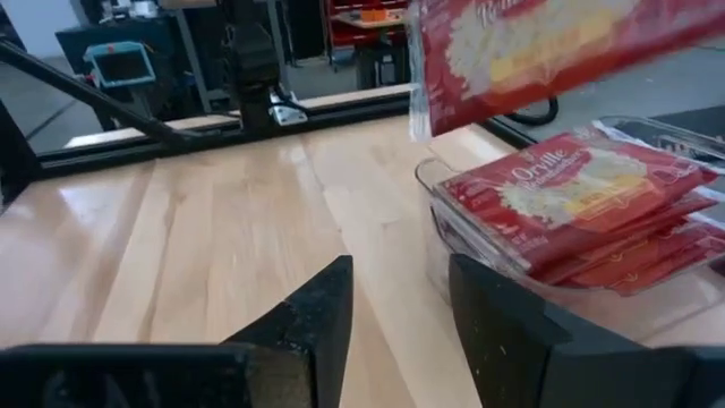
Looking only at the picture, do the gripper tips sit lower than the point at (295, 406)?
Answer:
no
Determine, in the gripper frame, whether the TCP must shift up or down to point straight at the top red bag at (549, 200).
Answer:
down
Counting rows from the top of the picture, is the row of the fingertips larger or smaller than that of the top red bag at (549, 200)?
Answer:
larger
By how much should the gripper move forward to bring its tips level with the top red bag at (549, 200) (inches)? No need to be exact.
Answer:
roughly 5 in
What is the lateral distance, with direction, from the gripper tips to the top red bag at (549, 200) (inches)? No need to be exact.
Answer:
4 in right
